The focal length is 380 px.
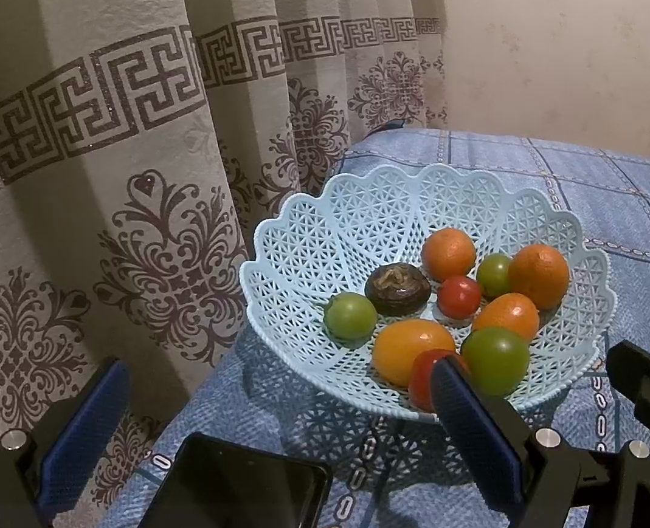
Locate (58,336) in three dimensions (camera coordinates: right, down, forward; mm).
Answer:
(-180, 51, 204)

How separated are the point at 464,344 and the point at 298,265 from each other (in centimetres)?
12.4

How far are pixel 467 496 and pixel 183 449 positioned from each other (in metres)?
0.141

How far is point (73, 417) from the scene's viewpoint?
0.069m

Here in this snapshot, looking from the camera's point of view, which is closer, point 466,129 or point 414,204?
point 414,204

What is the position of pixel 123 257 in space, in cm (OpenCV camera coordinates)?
(-11.7, -0.3, 19.7)

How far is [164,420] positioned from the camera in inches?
11.86

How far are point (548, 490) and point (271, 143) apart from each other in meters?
0.285

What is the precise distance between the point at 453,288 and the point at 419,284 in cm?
2.2

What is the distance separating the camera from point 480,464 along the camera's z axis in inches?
2.90

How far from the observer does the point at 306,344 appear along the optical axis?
20.3cm

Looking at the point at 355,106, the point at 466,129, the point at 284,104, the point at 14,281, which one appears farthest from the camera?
the point at 466,129

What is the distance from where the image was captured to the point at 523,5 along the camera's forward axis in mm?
786

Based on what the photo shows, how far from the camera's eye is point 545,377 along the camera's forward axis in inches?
5.96

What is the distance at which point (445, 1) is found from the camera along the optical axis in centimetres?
88.0

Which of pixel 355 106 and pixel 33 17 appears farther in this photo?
pixel 355 106

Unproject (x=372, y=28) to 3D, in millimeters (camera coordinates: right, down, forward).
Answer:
(91, -392, 537)

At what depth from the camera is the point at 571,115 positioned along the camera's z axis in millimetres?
908

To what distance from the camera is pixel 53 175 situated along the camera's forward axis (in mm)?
169

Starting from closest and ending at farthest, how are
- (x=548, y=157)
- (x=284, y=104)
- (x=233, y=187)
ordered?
1. (x=284, y=104)
2. (x=233, y=187)
3. (x=548, y=157)

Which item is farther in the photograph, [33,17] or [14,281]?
[14,281]

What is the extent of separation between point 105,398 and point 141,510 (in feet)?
0.338

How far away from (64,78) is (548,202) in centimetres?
30.7
